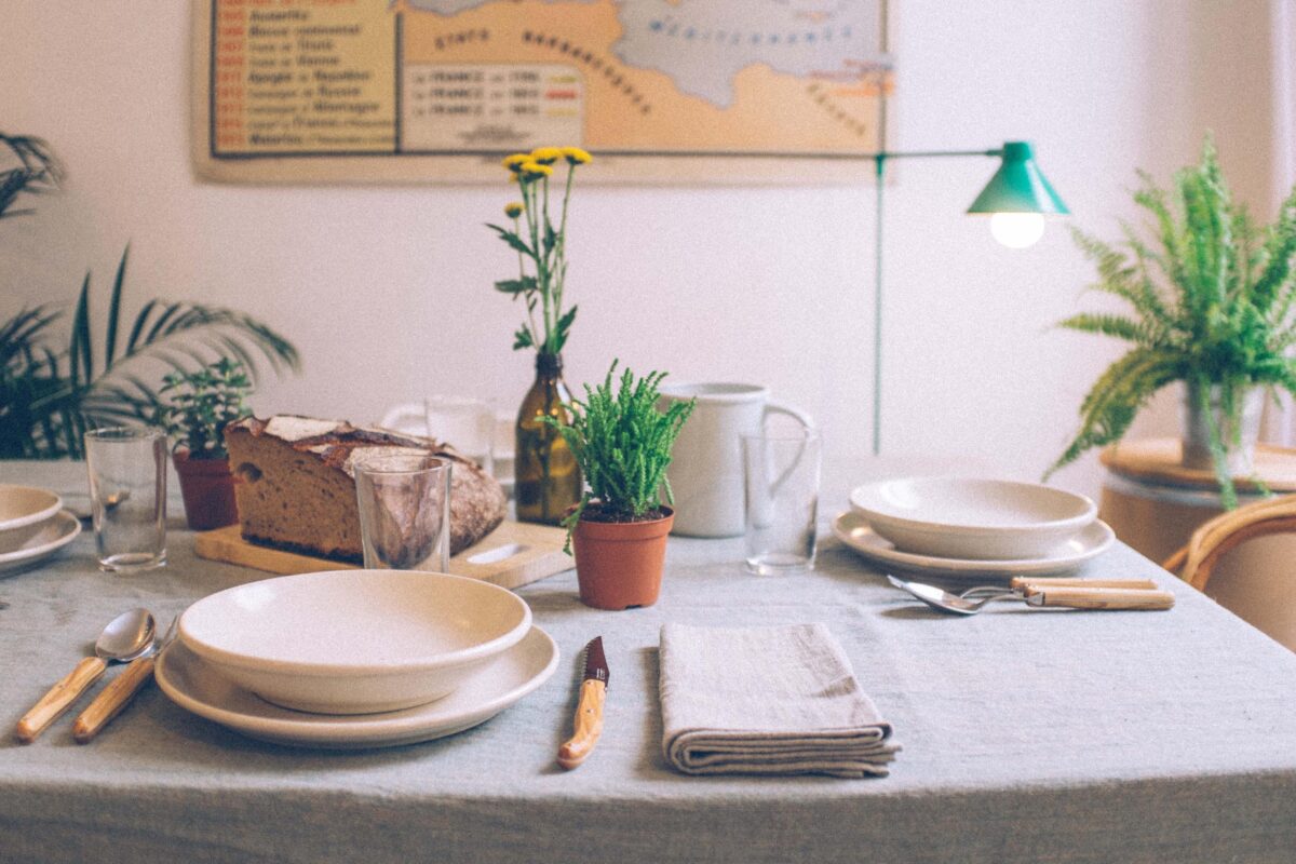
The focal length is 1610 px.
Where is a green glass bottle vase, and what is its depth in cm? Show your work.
Pixel: (544, 448)
Opposite edges: (544, 524), (545, 354)
Span in the image = √((545 − 544)² + (524 − 354)²) = 170 px
Physical span ≈ 16.6 cm
Distance from the camera = focal length × physical span ÷ span in the image = 1610 × 16.6 ÷ 170 = 157.2 cm
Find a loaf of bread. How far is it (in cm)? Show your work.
Pixel: (325, 485)
Opposite edges: (229, 467), (507, 502)
Span in the image = √((507 − 229)² + (502 − 467)²) = 280 px
Physical span ≈ 25.1 cm
Distance from the camera = focal length × physical span ÷ span in the image = 1610 × 25.1 ÷ 280 = 144.3 cm
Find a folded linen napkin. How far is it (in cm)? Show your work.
Pixel: (766, 705)
Opposite edges: (662, 679), (899, 746)
Span in the image = √((899 − 662)² + (746 − 679)²) = 246 px
Physical span ≈ 16.4 cm
Distance from the camera = focal length × physical span ÷ span in the image = 1610 × 16.4 ÷ 246 = 107.3 cm
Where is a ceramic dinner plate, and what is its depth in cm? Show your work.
Pixel: (356, 727)
Opposite edges: (177, 703), (555, 669)
Span in the image = √((555 − 177)² + (703 − 669)²) = 380 px
Physical span ≈ 25.3 cm
Distance from the camera = focal length × physical span ÷ span in the image = 1610 × 25.3 ÷ 380 = 107.2 cm
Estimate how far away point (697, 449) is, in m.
1.553
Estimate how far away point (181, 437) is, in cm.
159.3
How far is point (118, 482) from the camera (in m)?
1.392
